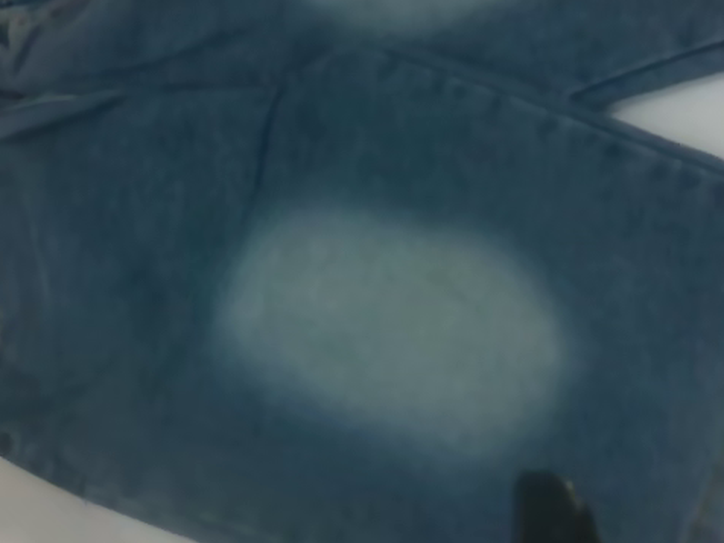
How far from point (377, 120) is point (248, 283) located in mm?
99

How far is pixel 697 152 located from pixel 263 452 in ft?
0.74

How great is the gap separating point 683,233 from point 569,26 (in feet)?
0.37

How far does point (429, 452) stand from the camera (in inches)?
15.18

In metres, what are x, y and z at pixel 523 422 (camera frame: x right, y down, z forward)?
(0.066, 0.061, 0.375)

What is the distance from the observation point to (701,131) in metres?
0.39

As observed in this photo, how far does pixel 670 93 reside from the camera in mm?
402

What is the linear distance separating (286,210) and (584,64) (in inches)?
6.00

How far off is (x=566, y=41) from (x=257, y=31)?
165mm

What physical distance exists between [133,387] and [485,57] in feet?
0.76

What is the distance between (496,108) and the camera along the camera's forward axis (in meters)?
0.42

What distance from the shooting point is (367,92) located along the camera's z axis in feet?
1.47

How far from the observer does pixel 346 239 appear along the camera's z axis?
1.407 feet

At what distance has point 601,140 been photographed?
0.40 meters

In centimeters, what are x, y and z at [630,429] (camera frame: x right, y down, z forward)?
(10.4, 6.2, 35.9)

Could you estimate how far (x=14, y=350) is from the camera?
486mm

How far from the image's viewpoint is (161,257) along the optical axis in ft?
1.53

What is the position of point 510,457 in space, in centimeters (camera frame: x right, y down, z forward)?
(6.0, 7.5, 37.3)
